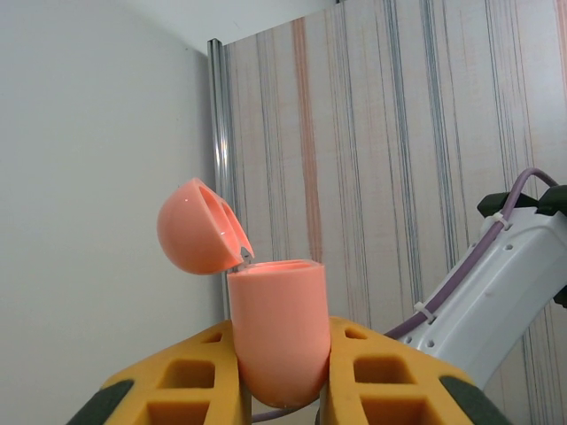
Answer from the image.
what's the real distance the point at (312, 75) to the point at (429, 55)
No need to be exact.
268mm
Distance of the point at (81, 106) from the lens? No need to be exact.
673mm
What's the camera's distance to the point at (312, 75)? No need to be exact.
852mm
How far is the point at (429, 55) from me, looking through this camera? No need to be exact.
726mm
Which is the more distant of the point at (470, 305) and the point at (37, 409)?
the point at (37, 409)
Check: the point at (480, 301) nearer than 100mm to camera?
no
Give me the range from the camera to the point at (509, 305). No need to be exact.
245mm
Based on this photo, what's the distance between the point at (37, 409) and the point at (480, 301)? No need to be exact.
699mm
